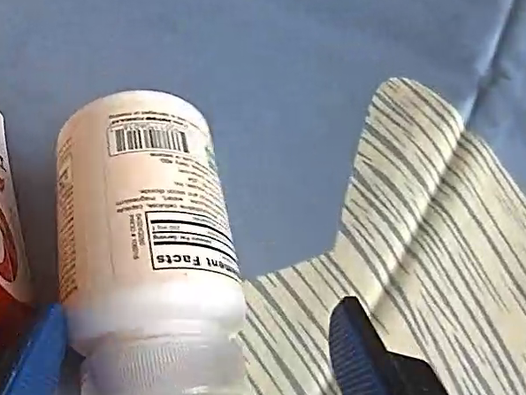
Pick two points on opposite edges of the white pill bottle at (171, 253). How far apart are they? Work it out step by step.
Physical size ~ 4.4 cm
Edges: (59, 278), (233, 240)
Apparent size = sqrt((233 - 59)**2 + (278 - 240)**2) = 178 px
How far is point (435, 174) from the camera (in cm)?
17.7
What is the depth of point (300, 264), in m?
0.16
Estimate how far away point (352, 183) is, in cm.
17.8
